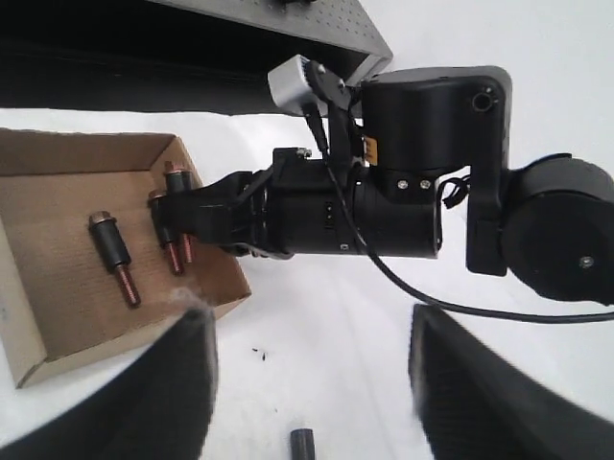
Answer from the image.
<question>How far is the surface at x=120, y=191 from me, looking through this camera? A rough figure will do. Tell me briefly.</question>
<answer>39 cm.</answer>
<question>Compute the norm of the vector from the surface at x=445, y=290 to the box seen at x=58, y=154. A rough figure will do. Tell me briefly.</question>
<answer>About 47 cm, straight-line.</answer>
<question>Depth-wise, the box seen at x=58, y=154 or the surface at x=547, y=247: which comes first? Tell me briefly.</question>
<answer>Closer: the surface at x=547, y=247</answer>
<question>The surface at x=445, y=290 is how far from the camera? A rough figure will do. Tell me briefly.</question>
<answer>About 62 cm.</answer>
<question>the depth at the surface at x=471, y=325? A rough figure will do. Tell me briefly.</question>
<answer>61 cm.</answer>
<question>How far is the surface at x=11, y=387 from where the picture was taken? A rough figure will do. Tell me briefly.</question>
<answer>Depth: 28 cm.</answer>
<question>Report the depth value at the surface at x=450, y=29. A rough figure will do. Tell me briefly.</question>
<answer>Depth: 71 cm.</answer>
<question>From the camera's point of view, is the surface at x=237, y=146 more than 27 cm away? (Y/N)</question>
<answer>Y</answer>
